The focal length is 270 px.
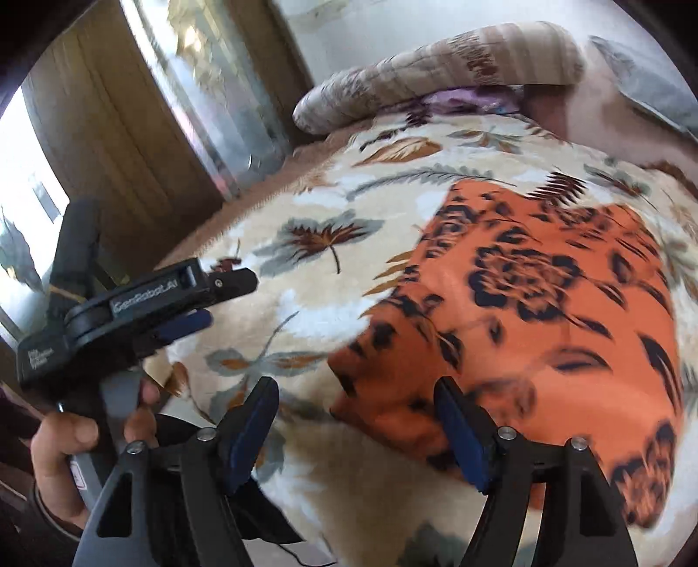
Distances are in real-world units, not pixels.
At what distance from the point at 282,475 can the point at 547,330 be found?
0.203 metres

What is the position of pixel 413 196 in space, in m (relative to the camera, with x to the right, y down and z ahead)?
(0.079, -0.144, 0.326)

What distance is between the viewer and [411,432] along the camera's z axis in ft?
0.404

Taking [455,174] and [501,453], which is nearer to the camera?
[501,453]

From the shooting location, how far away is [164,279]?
10.2 cm

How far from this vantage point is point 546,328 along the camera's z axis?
11.7cm

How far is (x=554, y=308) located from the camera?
12.2 cm

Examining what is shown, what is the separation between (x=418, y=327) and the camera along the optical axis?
146mm

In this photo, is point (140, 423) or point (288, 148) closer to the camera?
point (140, 423)

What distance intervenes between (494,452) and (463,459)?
0.014 metres

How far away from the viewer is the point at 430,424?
12.1cm

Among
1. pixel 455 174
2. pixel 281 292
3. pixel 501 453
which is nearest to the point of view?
pixel 501 453

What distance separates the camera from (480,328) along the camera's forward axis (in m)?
0.133

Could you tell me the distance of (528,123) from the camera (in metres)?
0.382

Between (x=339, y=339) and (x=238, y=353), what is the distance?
10.5 cm

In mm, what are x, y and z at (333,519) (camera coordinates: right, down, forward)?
(-14, 149, 143)

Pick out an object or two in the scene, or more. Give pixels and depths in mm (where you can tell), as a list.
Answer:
- grey pillow [646,87]
- striped bolster pillow [436,66]
- orange garment [524,305]: 132 mm
- leaf-patterned blanket [306,196]: 412 mm
- wooden cupboard [109,153]

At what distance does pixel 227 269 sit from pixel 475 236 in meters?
0.298
